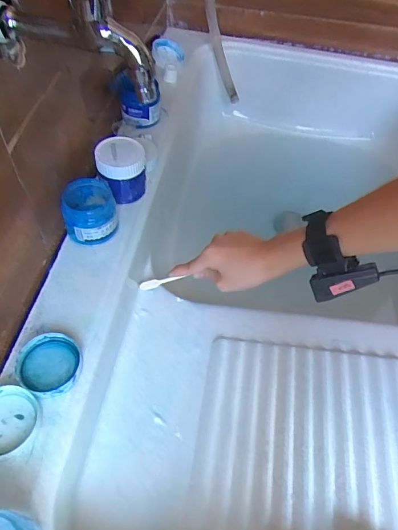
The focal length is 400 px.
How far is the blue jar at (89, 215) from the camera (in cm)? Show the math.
Edges: (89, 178), (89, 244)
Real size ≈ 7.5 cm
Size in the image = 244 - 178 = 66 px
Distance = focal length · real size / size in the image = 400 · 7.5 / 66 = 45.5 cm
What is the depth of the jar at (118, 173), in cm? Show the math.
Edges: (119, 136), (119, 204)
Real size ≈ 8.1 cm
Size in the image = 204 - 136 = 68 px
Distance = focal length · real size / size in the image = 400 · 8.1 / 68 = 47.6 cm
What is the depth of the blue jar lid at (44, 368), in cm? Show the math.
Edges: (16, 365), (79, 365)
Real size ≈ 5.8 cm
Size in the image = 79 - 16 = 63 px
Distance = focal length · real size / size in the image = 400 · 5.8 / 63 = 36.8 cm
